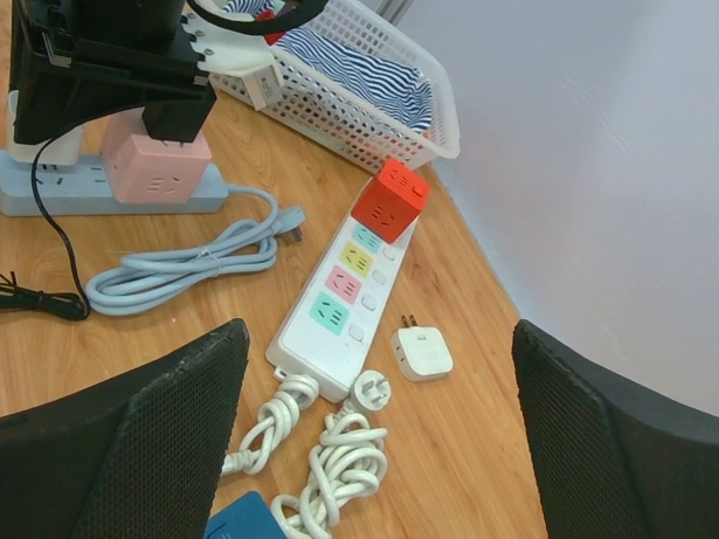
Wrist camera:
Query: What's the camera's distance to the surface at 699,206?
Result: about 55.0 centimetres
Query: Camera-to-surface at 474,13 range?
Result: about 76.3 centimetres
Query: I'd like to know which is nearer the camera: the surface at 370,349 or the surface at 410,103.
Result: the surface at 370,349
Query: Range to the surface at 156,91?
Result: about 33.9 centimetres
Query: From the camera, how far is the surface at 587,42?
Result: about 63.6 centimetres
